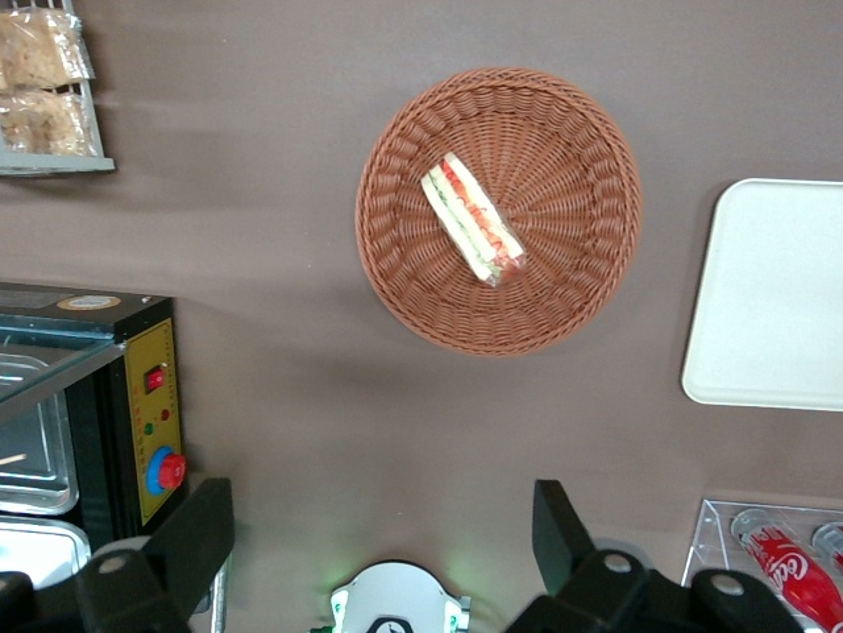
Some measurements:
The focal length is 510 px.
Planning a pinch grasp on the round reddish-brown wicker basket: how wide is it?

Looks like 29.0 centimetres.

Jaw opening for the sandwich?

The sandwich: about 5.1 centimetres.

How far would I have to move to get from the cream rectangular tray at (x=777, y=290) to the sandwich at (x=472, y=218) in a straight line?

About 38.0 centimetres.

What's the depth of the cream rectangular tray in this frame?

It's roughly 58.5 centimetres from the lens.

